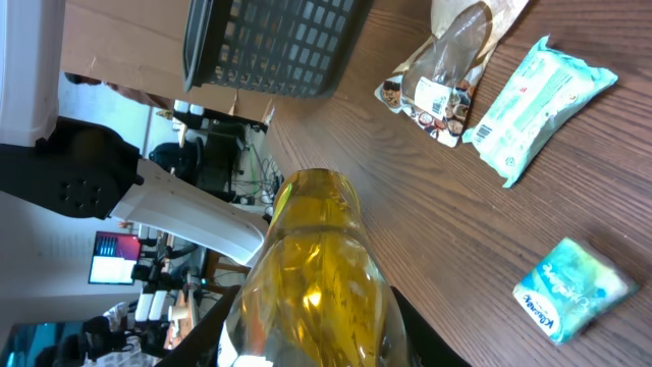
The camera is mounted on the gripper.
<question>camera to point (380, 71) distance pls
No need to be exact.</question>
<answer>56 centimeters</answer>
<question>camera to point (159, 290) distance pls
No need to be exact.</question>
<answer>195 centimeters</answer>
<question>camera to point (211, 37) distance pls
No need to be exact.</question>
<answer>51 centimeters</answer>
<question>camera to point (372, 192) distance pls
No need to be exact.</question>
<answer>53 centimeters</answer>
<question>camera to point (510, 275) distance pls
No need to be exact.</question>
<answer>33 centimeters</answer>
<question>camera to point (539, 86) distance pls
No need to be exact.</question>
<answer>30 centimeters</answer>
